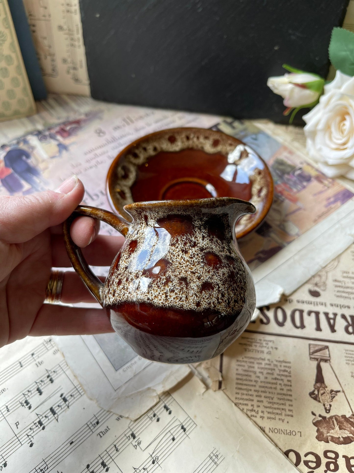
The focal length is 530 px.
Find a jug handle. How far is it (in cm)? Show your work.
Location: (78, 251)
Opposite edges: (92, 294), (95, 207)
Apparent span = sqrt((95 - 92)**2 + (294 - 207)**2) = 87 px
Actual span ~ 5.1 cm
Distance = focal length * actual span / apparent span = 530 * 5.1 / 87 = 31.1 cm
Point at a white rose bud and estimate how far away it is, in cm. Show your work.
Location: (297, 88)
Opposite edges: (266, 84), (322, 90)
Apparent span = sqrt((322 - 266)**2 + (90 - 84)**2) = 56 px
Actual span ~ 4.8 cm
Distance = focal length * actual span / apparent span = 530 * 4.8 / 56 = 45.4 cm
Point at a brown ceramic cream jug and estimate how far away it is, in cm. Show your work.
Location: (174, 277)
Opposite edges: (82, 206), (231, 342)
Apparent span = sqrt((231 - 82)**2 + (342 - 206)**2) = 202 px
Actual span ~ 10.6 cm
Distance = focal length * actual span / apparent span = 530 * 10.6 / 202 = 27.8 cm
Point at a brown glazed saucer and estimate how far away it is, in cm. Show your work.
Location: (190, 171)
Opposite edges: (111, 166), (271, 179)
Apparent span = sqrt((271 - 111)**2 + (179 - 166)**2) = 161 px
Actual span ~ 13.6 cm
Distance = focal length * actual span / apparent span = 530 * 13.6 / 161 = 44.8 cm
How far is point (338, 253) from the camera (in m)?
0.413
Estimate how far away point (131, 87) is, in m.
0.509
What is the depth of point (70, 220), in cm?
31.7
